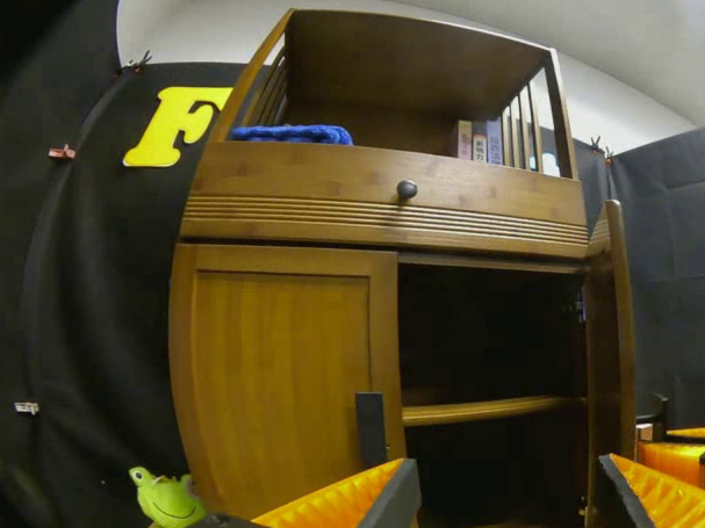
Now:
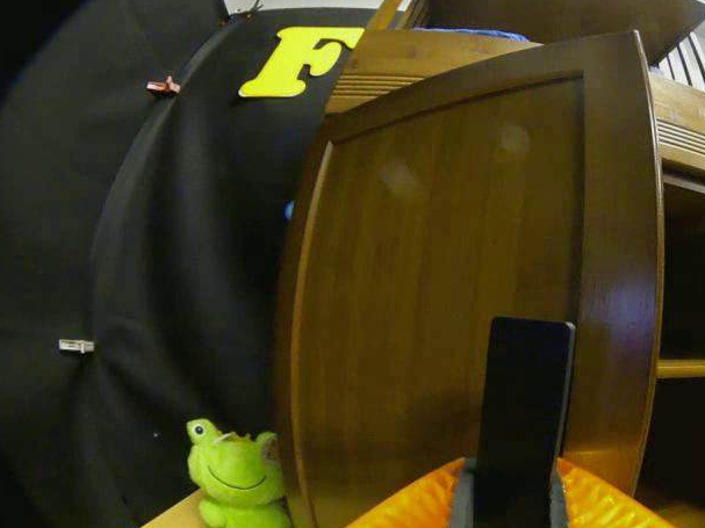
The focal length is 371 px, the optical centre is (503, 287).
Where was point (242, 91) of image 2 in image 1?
[125, 160]
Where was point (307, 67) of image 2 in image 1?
[181, 134]
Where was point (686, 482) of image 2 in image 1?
[539, 494]
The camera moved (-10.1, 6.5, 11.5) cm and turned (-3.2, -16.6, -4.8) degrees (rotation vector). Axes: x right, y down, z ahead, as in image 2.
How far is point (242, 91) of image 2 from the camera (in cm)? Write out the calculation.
Match in image 1: (125, 160)
Lens distortion: too large to triangulate
Depth by eye ~ 61.3 cm
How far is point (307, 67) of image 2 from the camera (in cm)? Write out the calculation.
Match in image 1: (181, 134)
Lens distortion: too large to triangulate
Depth by eye ~ 67.0 cm
